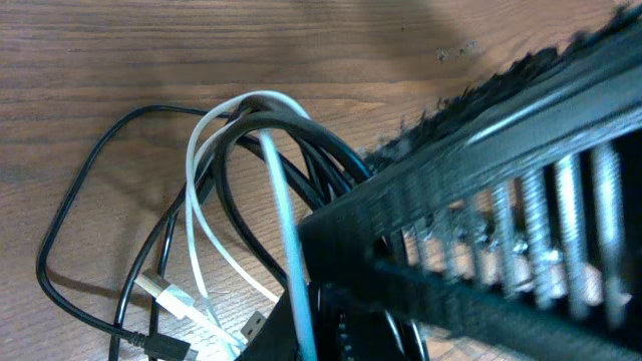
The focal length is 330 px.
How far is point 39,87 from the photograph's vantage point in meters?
0.198

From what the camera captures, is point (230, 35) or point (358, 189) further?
point (230, 35)

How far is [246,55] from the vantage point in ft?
0.865

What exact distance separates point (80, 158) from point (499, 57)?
46.4 centimetres

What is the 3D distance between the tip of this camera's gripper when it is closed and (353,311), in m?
0.030

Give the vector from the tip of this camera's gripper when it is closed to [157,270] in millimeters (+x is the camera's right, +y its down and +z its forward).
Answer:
(-105, 23, 113)

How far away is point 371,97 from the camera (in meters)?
0.314

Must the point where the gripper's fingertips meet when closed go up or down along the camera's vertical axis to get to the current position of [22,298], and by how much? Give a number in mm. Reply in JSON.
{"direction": "down", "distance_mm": 31}

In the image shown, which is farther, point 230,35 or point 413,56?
point 413,56

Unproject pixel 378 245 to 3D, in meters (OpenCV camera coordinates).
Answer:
(0.011, 0.012, 0.063)

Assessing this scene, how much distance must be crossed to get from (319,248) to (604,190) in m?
0.048

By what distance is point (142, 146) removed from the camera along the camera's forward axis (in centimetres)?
21.8

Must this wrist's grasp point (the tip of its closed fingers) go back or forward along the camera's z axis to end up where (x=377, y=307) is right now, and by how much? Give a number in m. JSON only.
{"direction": "back", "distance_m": 0.031}

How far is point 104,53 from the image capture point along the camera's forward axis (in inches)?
8.58

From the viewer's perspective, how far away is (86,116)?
0.207 metres

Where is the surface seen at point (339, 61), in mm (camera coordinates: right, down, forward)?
(15, -112, 304)

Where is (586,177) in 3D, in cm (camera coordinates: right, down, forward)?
(4.0, 0.0, 4.9)

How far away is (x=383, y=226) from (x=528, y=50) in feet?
1.708

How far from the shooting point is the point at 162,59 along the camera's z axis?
0.234 meters

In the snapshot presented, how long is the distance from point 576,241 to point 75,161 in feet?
0.803

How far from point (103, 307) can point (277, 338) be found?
7.31 inches

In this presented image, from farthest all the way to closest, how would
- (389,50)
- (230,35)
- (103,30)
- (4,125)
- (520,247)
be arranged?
(389,50)
(230,35)
(103,30)
(4,125)
(520,247)

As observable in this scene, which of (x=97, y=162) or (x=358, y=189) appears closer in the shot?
(x=358, y=189)

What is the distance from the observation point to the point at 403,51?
34.5cm

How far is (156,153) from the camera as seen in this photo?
0.726ft

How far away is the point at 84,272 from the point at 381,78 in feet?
0.939

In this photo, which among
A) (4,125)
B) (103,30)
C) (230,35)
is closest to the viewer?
(4,125)
